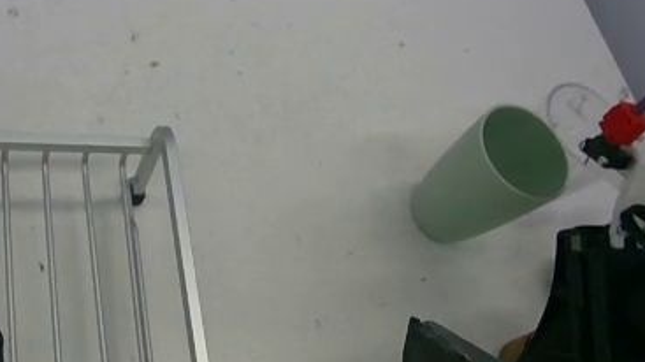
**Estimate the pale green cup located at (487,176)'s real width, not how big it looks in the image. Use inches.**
2.7 inches

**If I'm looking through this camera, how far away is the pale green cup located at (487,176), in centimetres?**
46.7 centimetres

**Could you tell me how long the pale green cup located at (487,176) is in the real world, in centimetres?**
11.9 centimetres

